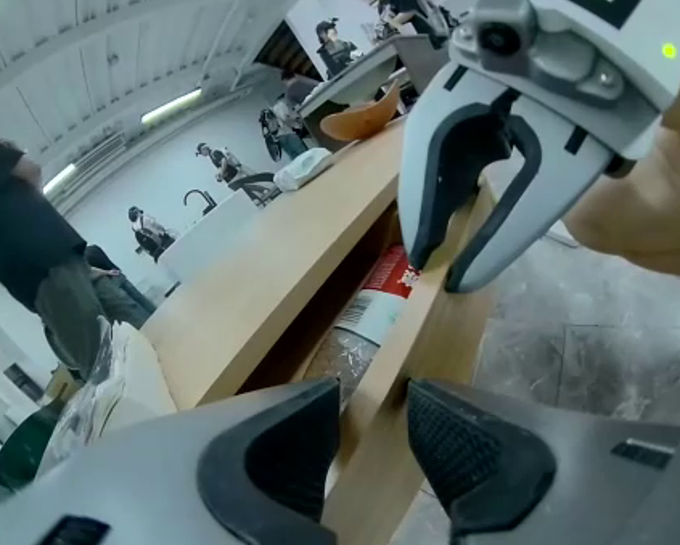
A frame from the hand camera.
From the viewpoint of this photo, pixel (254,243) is 13.3 in away.
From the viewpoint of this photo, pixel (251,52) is 132.7 in away.
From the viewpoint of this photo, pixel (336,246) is 7.0 in away.
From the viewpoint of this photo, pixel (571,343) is 14.1 in away.
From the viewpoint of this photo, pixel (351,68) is 38.4 in away.
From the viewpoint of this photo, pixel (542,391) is 13.5 in away.
